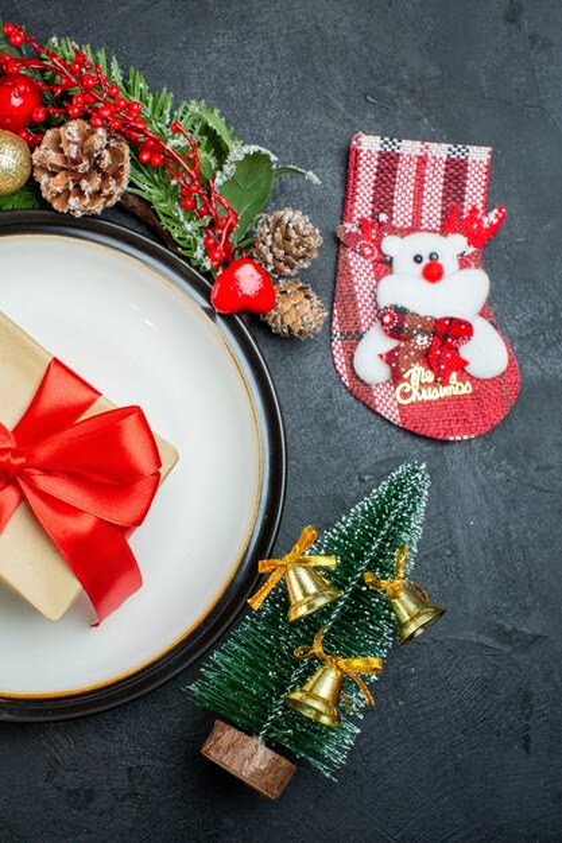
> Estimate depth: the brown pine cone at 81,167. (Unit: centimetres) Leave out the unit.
68.7
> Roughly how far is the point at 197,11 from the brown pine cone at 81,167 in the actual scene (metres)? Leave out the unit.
0.146
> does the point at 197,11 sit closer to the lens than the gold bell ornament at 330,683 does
no
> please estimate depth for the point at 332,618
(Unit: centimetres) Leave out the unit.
67.6
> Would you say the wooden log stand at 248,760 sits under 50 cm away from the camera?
no
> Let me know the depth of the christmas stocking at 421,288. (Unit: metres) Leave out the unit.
0.768
